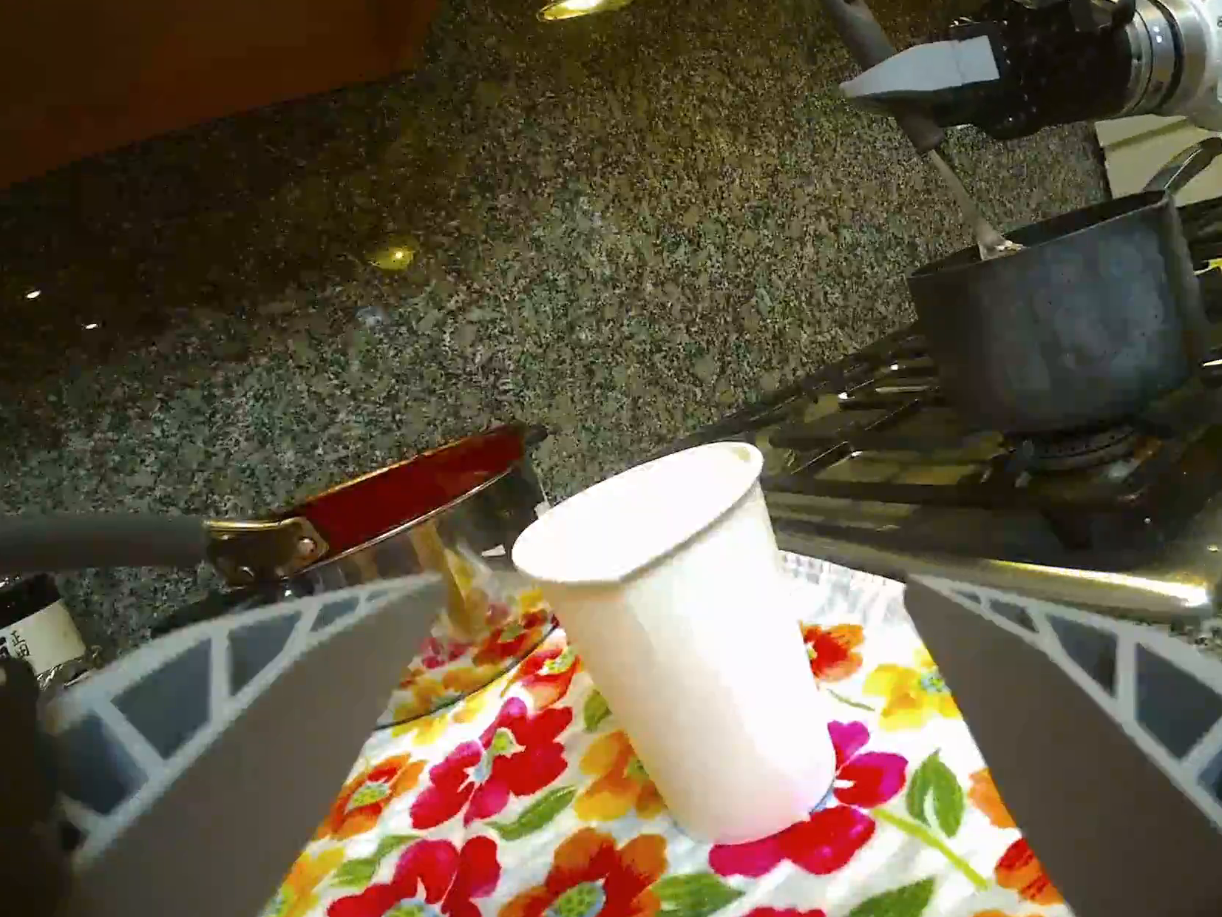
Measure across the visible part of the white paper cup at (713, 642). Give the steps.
Real size ≈ 12.8 cm
Endpoints: (618, 475), (809, 810)
Apparent size = √((809 - 618)² + (810 - 475)²) = 386 px
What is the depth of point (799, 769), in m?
0.213
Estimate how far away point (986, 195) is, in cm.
103.4
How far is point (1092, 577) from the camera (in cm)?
26.6
